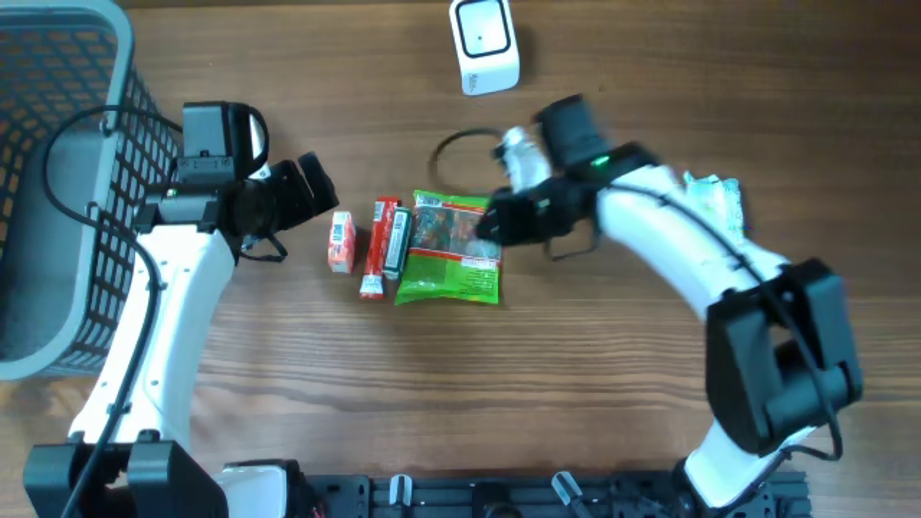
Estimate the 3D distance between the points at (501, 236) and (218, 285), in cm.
35.9
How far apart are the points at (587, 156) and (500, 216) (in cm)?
14.5
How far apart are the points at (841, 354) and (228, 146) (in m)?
0.525
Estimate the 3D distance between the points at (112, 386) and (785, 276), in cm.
46.8
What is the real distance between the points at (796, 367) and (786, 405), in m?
0.030
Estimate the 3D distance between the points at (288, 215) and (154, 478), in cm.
36.5
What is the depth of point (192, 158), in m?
0.587
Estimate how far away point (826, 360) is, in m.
0.462
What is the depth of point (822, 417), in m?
0.474
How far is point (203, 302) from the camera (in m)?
0.504
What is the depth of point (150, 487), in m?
0.397
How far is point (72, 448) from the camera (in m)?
0.404
